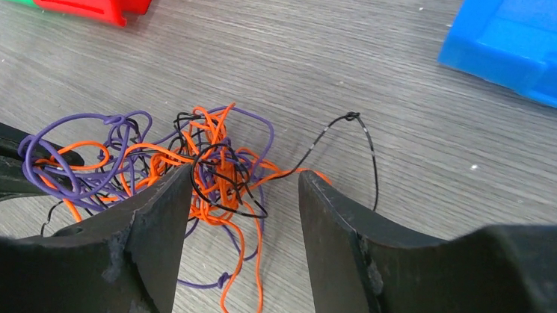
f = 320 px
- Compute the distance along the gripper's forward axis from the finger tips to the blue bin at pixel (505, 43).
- 4 centimetres
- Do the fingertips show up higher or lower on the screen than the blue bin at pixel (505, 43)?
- lower
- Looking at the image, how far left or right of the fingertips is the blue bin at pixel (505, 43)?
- right by 12 centimetres
